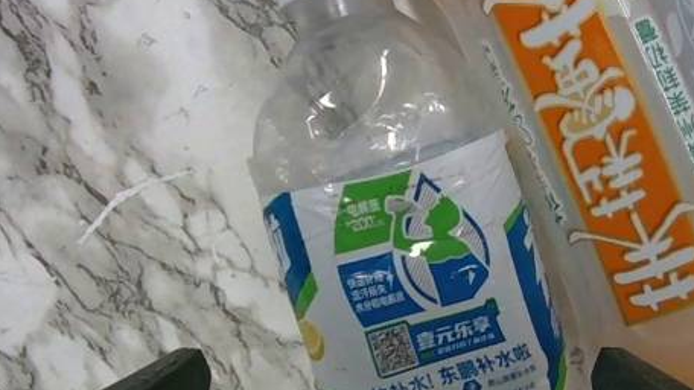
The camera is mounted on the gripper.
How far are the tips of the gripper jaws from the plastic bottle near (693,246)? Tell me briefly.
Answer: Roughly 2.7 in.
